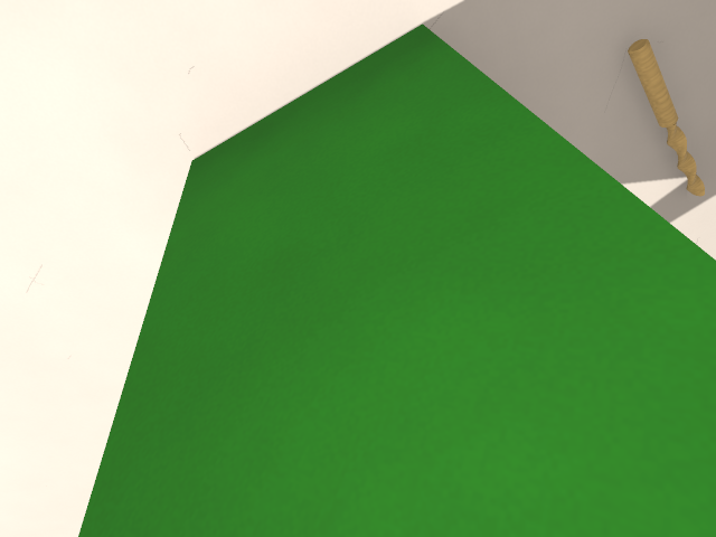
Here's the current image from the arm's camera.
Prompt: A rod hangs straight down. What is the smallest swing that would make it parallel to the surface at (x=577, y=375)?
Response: About 0 degrees.

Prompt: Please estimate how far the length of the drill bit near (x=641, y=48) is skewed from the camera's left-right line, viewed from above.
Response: About 47 degrees.

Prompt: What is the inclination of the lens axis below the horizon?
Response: About 49 degrees.

